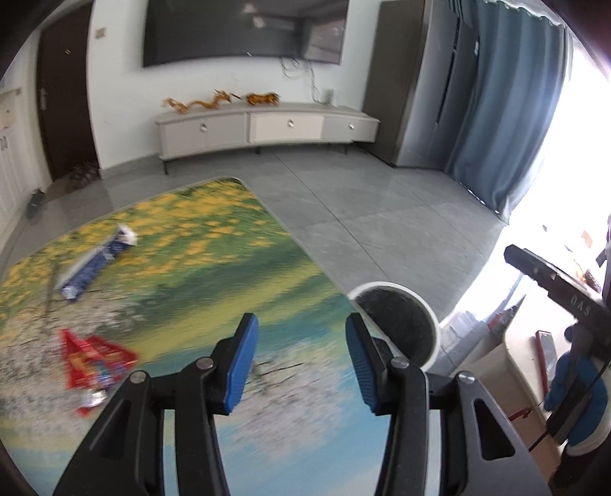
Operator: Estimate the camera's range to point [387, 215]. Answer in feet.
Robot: 4.2
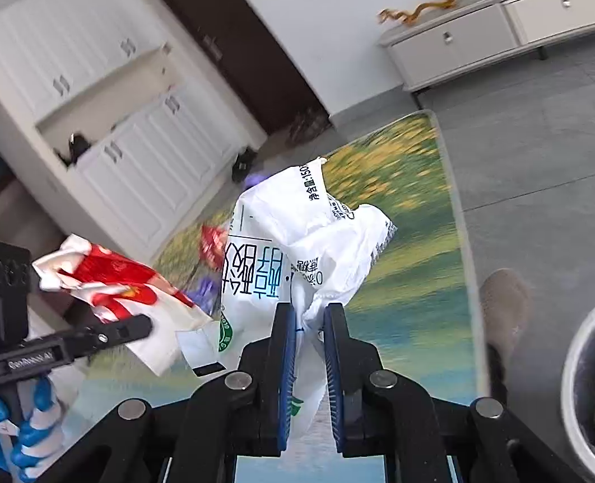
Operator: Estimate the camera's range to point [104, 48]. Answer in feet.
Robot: 6.8
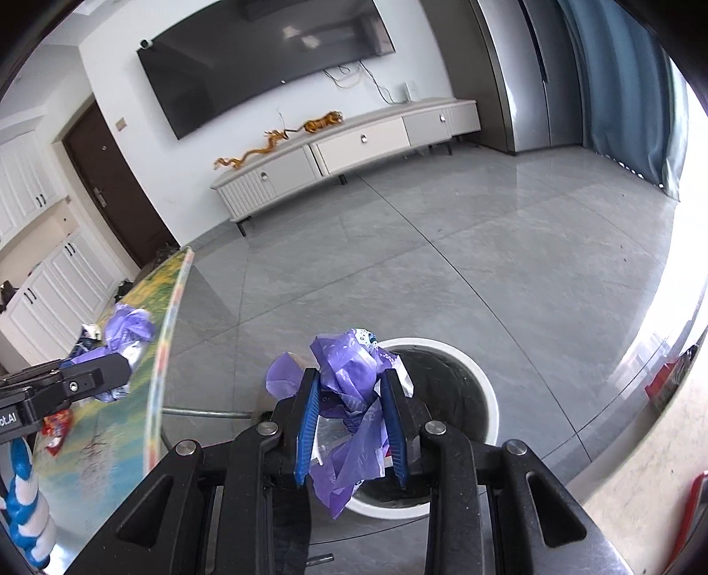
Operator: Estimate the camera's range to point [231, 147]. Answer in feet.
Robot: 4.8
